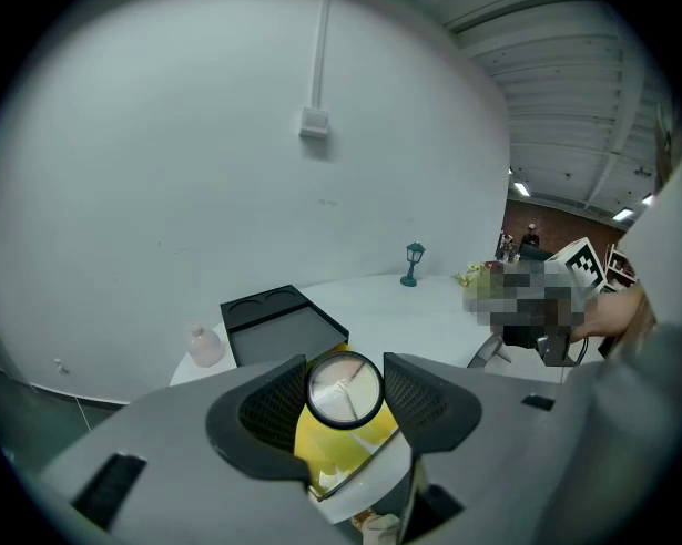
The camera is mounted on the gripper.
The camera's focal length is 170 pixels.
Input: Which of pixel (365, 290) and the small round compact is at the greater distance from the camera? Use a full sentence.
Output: Ranking pixel (365, 290) and the small round compact by depth, the farther comes out as pixel (365, 290).
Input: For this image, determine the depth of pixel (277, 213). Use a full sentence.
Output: Seen from the camera, pixel (277, 213) lies at a depth of 0.519 m.
